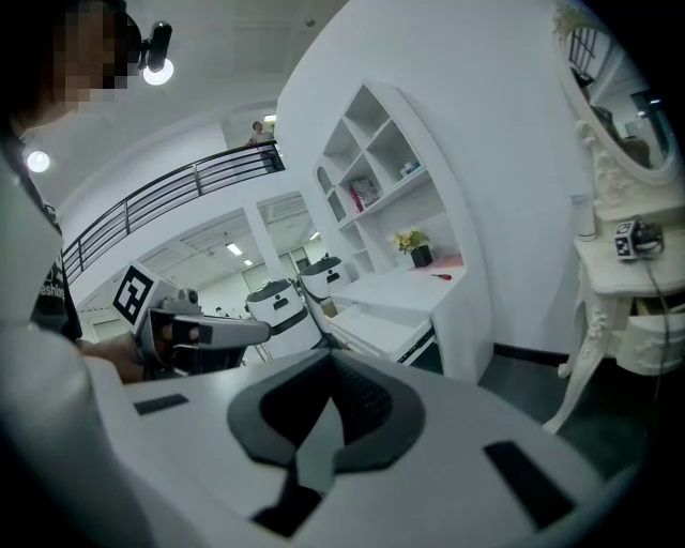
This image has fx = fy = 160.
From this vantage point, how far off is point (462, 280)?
62.3 cm
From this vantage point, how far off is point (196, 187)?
206.1 cm
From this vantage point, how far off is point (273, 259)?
241.7 cm
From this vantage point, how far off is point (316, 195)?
212.9 cm
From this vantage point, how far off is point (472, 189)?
65.6 cm
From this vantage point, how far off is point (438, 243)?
98.1 cm
